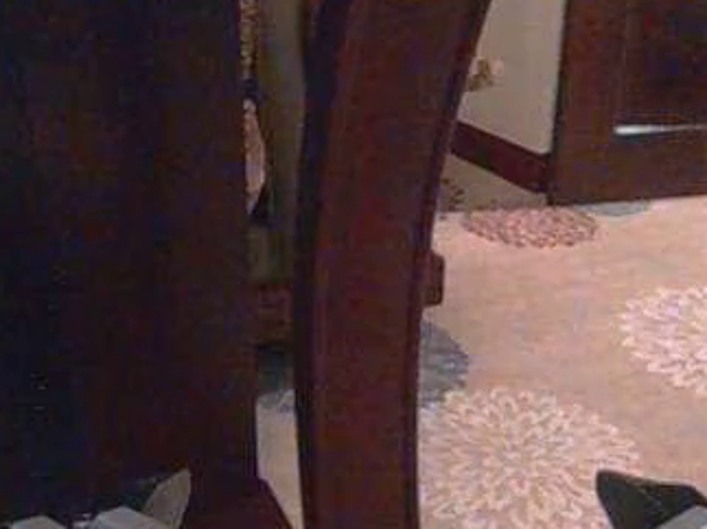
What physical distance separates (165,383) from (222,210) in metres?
0.174

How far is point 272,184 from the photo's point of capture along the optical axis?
110.2cm

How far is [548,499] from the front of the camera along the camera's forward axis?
3.298 feet

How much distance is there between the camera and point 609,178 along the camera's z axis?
1967 millimetres

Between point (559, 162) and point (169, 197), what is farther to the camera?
point (559, 162)

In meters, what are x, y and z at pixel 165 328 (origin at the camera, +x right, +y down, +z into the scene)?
(-0.172, 0.059, 0.783)

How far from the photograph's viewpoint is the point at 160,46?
0.676 m

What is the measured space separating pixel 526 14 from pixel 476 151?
389 millimetres

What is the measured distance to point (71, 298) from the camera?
728 mm

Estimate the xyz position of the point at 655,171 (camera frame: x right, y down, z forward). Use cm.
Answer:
(70.0, -21.5, 198.8)

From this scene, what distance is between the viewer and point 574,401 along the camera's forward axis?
1.203 m

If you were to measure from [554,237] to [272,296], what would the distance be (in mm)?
811

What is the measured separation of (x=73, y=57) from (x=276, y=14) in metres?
0.439

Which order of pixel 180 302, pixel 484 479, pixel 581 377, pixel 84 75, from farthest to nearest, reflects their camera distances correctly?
1. pixel 581 377
2. pixel 484 479
3. pixel 180 302
4. pixel 84 75

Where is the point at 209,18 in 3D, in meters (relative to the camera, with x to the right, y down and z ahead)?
(-0.114, -0.195, 0.682)

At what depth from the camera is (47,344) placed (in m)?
0.730

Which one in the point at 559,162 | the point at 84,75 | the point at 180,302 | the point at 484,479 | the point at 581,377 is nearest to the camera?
the point at 84,75

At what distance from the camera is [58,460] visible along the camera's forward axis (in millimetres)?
768

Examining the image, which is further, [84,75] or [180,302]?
[180,302]

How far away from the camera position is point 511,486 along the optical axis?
3.362ft

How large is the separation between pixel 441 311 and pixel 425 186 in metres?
1.030

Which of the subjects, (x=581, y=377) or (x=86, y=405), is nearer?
(x=86, y=405)

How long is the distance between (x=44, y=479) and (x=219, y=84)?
1.270ft
